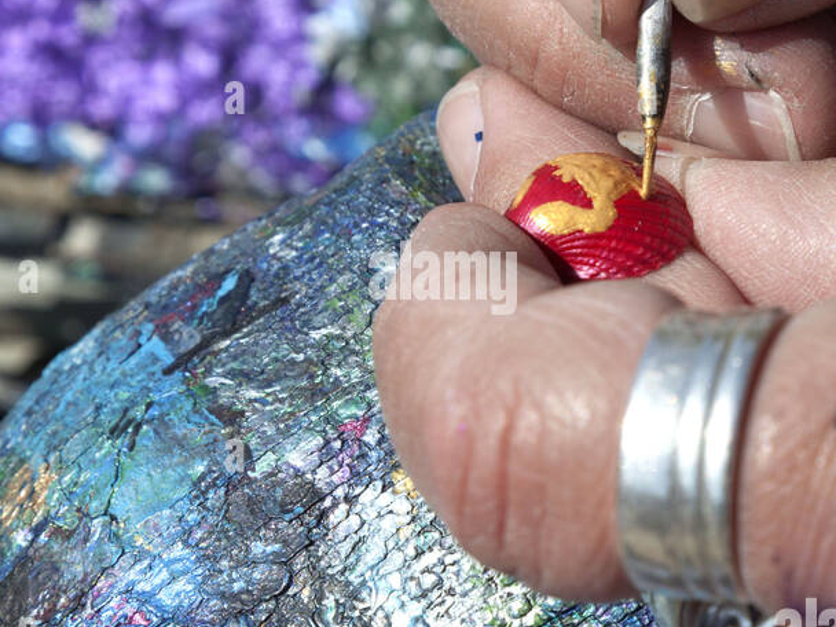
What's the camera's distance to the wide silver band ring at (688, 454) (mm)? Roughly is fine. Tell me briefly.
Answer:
It's 159 mm away.
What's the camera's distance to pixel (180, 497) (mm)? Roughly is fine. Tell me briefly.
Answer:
It's 203 mm away.
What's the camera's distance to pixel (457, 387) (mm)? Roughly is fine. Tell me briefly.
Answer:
It's 169 mm away.
